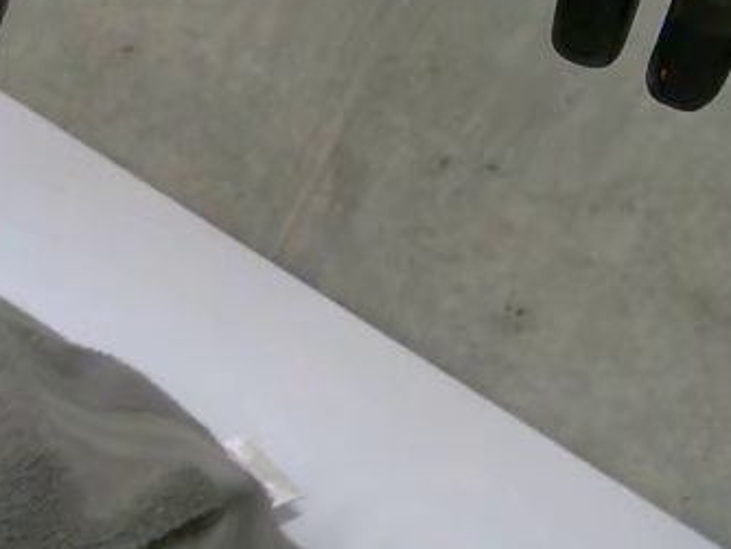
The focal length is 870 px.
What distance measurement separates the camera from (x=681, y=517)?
2.266 ft

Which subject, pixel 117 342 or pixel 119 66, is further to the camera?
pixel 119 66

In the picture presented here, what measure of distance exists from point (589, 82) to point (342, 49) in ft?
0.662

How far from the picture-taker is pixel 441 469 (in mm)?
578

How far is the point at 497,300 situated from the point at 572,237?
7.9cm

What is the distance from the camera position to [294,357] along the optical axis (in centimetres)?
62.5

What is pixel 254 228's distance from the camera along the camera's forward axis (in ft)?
2.538

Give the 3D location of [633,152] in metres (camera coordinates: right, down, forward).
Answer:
(0.201, -0.092, 0.655)

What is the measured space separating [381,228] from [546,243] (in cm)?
13.7

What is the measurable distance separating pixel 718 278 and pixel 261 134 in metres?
0.391

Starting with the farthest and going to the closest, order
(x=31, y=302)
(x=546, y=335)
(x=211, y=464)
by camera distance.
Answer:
(x=546, y=335), (x=31, y=302), (x=211, y=464)

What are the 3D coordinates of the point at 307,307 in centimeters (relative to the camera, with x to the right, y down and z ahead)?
(-4.9, 2.7, 72.1)

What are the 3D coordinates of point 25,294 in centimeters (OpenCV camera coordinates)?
(-21.2, 1.2, 52.9)

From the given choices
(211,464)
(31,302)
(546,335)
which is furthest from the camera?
(546,335)

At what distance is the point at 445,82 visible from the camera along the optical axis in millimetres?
693

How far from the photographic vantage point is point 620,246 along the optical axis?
0.670m

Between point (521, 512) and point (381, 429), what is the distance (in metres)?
0.108

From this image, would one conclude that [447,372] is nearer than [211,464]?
No

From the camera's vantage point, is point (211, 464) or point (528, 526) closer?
point (211, 464)

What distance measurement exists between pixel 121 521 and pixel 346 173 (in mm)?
443

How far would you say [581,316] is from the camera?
690mm

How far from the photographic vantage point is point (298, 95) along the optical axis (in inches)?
29.01

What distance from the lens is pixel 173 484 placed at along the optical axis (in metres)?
0.351
